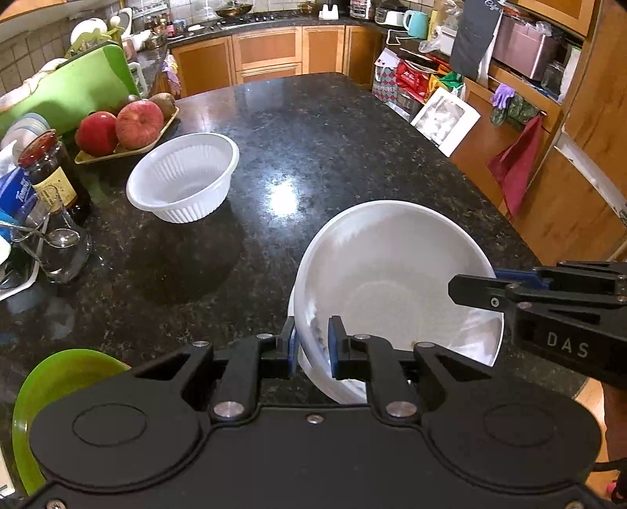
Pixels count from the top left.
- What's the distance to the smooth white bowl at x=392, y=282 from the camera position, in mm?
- Looking through the camera, the smooth white bowl at x=392, y=282 is about 190 mm away.
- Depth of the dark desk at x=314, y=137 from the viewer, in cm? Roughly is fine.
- The dark desk at x=314, y=137 is at a depth of 41 cm.
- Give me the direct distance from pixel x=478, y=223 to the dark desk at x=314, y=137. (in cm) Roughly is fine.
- The distance from pixel x=478, y=223 to the dark desk at x=314, y=137 is 26 cm.
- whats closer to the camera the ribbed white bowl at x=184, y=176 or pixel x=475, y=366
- Between the ribbed white bowl at x=184, y=176 and pixel x=475, y=366, the one closer to the camera is pixel x=475, y=366.
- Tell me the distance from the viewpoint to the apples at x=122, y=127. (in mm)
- From where the picture was taken, the apples at x=122, y=127 is about 334 mm away.
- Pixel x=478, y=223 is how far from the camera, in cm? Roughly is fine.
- From the viewpoint of this photo, pixel x=478, y=223 is 32 cm away.
